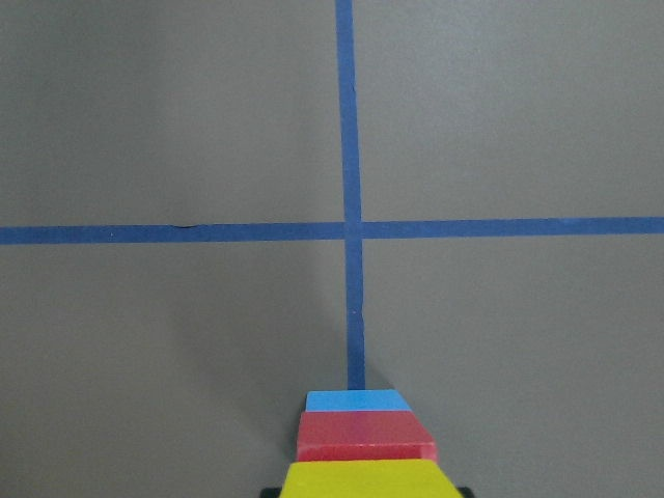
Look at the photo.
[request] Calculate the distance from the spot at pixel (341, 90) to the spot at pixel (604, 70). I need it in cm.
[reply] Roughly 15.7 centimetres in a straight line.
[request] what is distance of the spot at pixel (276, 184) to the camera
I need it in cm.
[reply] I'd say 27.7 centimetres.
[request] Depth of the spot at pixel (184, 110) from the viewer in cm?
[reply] Close to 27.8 centimetres.
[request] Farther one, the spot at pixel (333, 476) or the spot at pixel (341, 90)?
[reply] The spot at pixel (341, 90), I'd say.
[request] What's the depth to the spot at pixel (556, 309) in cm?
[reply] 27.5 centimetres from the camera.
